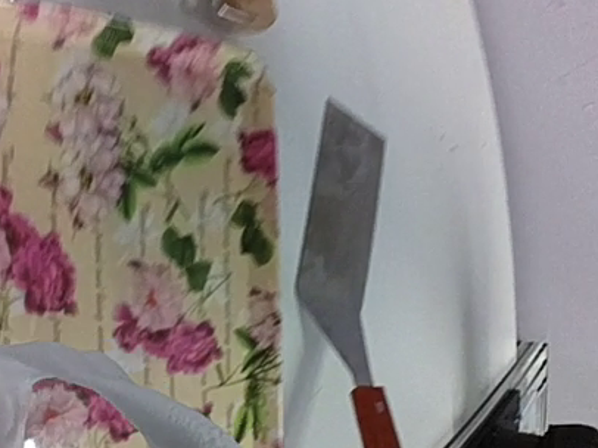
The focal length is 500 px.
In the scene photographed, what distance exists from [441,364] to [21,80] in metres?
0.410

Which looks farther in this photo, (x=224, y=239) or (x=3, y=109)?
(x=224, y=239)

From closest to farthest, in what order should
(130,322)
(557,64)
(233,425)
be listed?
(130,322)
(233,425)
(557,64)

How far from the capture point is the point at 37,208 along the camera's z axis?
0.191 m

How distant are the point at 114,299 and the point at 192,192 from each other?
69 millimetres

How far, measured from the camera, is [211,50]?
25.1cm

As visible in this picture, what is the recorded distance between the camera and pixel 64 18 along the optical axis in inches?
7.55

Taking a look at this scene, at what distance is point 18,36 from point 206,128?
0.109 meters

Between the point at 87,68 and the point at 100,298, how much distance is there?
107mm

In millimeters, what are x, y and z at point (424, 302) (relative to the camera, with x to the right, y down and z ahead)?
(110, 67, 424)

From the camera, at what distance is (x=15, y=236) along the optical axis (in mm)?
183

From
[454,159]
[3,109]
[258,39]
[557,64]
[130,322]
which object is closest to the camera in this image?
[3,109]

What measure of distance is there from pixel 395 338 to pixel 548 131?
34.3cm

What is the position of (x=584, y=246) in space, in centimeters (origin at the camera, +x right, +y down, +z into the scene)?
(35.2, 2.5, 55.2)

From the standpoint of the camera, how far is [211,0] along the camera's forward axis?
0.266 metres

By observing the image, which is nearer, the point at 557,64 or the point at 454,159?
the point at 454,159

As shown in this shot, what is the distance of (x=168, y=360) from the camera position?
0.771 feet

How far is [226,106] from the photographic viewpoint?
27.0 cm

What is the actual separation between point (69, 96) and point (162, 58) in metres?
0.057

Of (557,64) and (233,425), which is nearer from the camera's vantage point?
(233,425)

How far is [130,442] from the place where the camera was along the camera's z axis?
216 millimetres

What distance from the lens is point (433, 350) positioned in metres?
0.436

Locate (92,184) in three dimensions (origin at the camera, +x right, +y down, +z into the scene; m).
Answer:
(-0.092, -0.018, 0.210)
